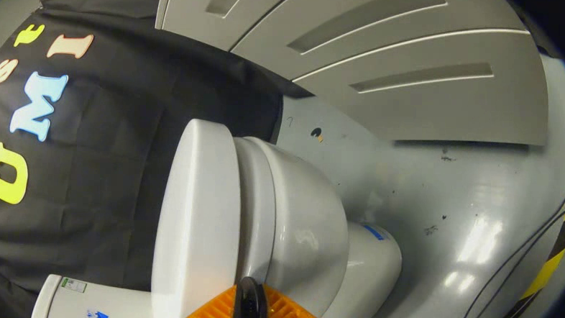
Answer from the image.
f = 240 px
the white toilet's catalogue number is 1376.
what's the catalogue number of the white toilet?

the white toilet's catalogue number is 1376.

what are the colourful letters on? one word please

cloth

How far off is point <423, 291> from whoever took this picture? (Unit: meters)

0.351

Need to know the nearer one: the spot at pixel <364, 29> or the glossy grey floor at pixel <458, 208>.

spot at pixel <364, 29>

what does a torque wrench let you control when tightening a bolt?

how tightly it's turned

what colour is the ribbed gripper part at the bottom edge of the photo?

orange

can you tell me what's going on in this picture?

a tilted view of a white toilet on a shiny grey floor, with grey panels that look like drawers nearby and colourful letters on a black backdrop.

